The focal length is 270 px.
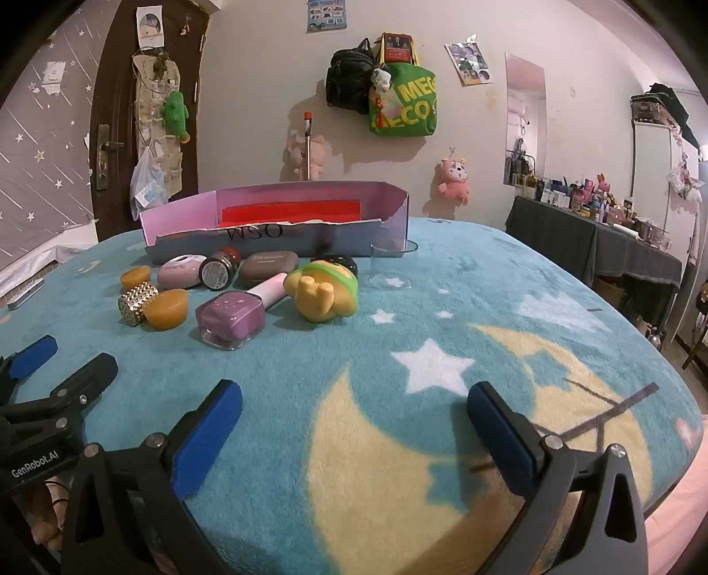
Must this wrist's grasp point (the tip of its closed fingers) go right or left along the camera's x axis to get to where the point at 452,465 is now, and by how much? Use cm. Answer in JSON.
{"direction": "right", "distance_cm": 3.5}

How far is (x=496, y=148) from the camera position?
1.16 metres

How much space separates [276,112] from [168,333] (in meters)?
1.42

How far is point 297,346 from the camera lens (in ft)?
0.48

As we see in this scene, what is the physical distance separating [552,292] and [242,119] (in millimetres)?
1544

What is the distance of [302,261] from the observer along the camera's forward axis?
10.34 inches

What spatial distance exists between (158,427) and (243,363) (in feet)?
0.19

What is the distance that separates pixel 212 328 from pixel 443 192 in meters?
1.33

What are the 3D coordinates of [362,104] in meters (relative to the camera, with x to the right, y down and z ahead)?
(0.038, -0.940, 1.005)

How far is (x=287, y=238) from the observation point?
25.6cm

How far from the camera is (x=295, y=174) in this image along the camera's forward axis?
1.27 metres

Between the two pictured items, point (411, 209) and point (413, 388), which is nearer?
point (413, 388)

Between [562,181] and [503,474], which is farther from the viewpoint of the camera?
[562,181]

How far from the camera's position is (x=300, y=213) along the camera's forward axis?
0.44 meters

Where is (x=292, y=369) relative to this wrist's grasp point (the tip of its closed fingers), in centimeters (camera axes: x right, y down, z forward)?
(-3.2, -0.6, 0.1)

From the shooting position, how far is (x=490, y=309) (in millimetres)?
183

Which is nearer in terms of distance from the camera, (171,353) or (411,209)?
(171,353)

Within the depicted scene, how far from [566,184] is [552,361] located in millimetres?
1759

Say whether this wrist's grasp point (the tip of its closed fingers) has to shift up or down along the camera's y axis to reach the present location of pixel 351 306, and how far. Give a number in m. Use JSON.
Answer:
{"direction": "up", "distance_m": 0.037}

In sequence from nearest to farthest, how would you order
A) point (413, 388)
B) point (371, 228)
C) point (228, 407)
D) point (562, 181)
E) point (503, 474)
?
point (503, 474) → point (228, 407) → point (413, 388) → point (371, 228) → point (562, 181)

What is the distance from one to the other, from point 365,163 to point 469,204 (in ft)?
2.00

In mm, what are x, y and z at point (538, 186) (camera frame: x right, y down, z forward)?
(1021, -670, 1144)

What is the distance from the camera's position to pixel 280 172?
1.26 metres

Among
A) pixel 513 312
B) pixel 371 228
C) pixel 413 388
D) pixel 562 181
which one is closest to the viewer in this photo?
pixel 413 388

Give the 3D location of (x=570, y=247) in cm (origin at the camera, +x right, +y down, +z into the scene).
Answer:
(90.5, -24.9, 85.1)

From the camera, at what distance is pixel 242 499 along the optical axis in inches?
2.71

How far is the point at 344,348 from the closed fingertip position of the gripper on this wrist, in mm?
22
